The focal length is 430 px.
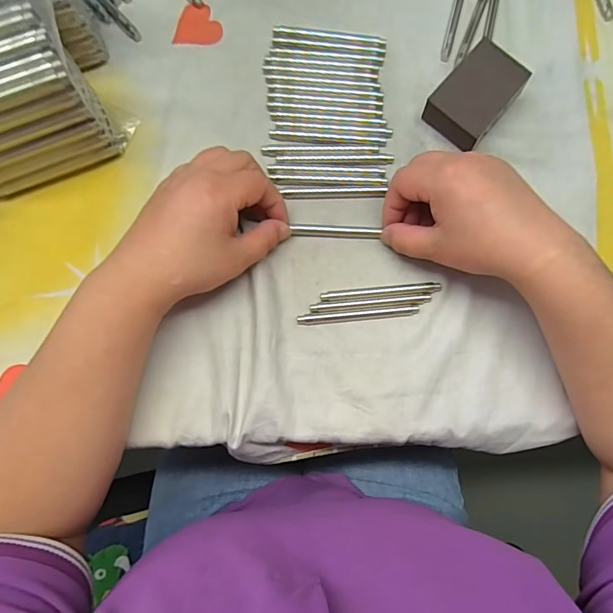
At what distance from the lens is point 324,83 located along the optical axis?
1.244 ft

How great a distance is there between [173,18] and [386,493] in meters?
0.48

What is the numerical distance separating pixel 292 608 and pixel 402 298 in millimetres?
219

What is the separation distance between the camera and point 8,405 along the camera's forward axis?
279 mm

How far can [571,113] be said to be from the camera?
366mm

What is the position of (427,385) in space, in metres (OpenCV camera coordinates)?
(0.093, 0.061, 0.314)

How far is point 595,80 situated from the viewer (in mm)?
374

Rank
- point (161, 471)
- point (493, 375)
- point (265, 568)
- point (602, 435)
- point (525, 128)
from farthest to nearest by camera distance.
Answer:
point (161, 471), point (525, 128), point (493, 375), point (602, 435), point (265, 568)

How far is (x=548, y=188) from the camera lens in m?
0.35

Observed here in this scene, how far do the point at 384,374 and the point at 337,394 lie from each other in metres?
0.04

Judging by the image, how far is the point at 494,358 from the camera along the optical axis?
0.32m

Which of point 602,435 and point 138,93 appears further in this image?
point 138,93

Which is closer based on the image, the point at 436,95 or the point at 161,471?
the point at 436,95

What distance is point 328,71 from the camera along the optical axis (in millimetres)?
381

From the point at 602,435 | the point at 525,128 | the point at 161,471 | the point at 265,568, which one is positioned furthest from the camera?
the point at 161,471

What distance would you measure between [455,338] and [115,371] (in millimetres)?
239

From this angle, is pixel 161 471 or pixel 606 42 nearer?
pixel 606 42

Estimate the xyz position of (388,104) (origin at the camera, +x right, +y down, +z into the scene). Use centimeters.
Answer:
(7.1, -16.6, 37.6)

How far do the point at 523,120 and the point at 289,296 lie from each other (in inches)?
9.86

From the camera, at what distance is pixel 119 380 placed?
0.935ft

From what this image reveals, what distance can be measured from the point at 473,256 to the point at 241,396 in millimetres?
192

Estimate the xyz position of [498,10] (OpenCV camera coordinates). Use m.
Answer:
(0.172, -0.258, 0.395)

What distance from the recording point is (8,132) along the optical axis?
31.9cm
